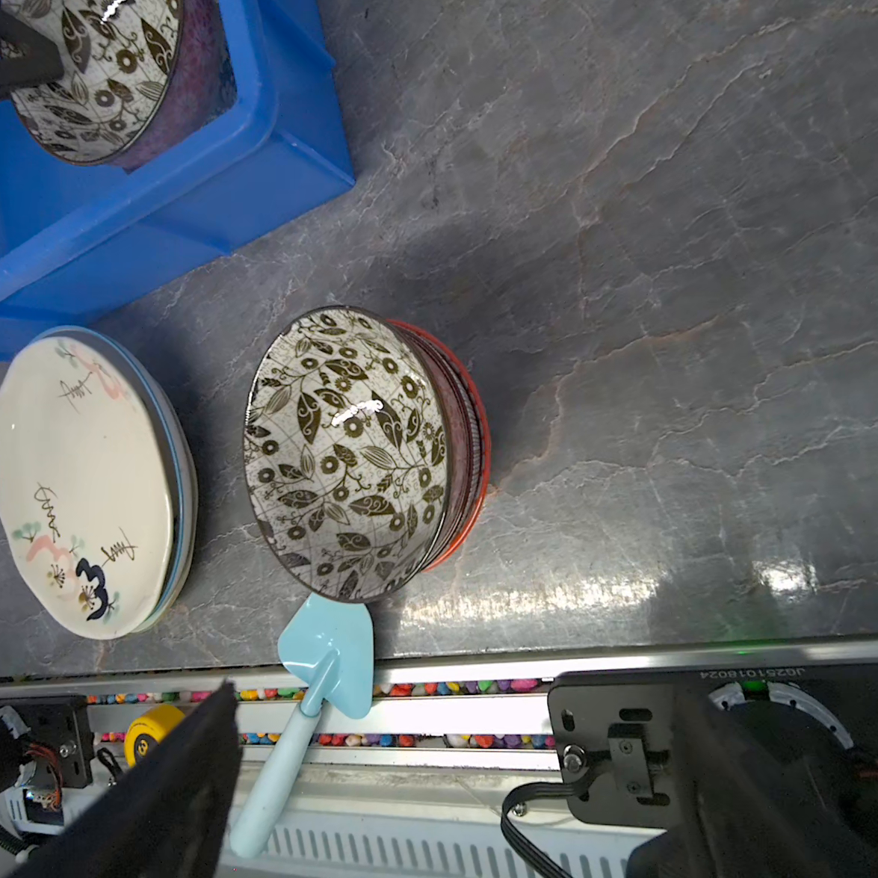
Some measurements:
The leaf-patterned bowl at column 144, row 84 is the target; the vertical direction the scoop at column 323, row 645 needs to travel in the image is up.
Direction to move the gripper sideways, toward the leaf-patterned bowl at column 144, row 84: left.
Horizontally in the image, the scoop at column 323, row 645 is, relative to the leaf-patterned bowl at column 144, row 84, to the right.
